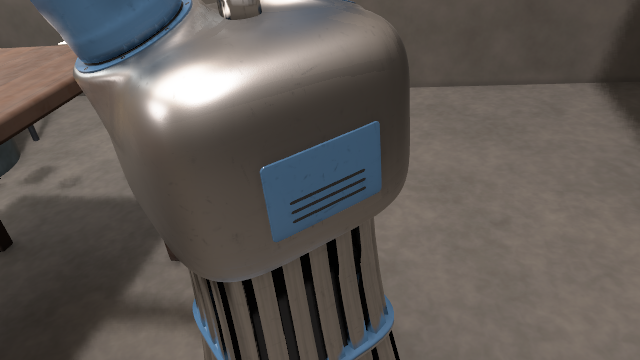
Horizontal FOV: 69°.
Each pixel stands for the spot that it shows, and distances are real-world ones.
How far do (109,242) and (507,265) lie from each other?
151.7cm

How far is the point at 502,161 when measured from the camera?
2.13 meters

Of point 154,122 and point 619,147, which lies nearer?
point 154,122

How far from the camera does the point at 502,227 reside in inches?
68.63

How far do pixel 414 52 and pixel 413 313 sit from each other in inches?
73.73

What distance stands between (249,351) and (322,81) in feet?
1.36

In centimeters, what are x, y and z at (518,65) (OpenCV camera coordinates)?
(117.9, -68.0, 279.3)

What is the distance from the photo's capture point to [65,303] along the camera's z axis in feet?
5.35

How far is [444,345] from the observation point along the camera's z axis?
1.33 m

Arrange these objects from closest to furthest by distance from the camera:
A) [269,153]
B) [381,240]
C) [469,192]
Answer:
1. [269,153]
2. [381,240]
3. [469,192]

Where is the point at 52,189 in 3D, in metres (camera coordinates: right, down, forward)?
(-1.322, 0.047, 2.324)

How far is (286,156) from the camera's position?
19.82 inches

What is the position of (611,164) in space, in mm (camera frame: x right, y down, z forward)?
(1255, -67, 2025)

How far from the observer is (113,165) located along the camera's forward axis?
2.48m

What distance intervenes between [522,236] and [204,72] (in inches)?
60.06

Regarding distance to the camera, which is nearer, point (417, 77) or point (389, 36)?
point (389, 36)

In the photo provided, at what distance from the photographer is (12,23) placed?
10.679 ft

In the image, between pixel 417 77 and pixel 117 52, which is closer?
pixel 117 52

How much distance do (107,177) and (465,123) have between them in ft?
6.13

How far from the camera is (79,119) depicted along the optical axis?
10.114 feet

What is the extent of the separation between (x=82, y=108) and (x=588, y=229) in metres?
3.11

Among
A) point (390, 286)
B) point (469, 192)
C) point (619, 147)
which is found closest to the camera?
point (390, 286)

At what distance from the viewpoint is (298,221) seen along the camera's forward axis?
548 millimetres
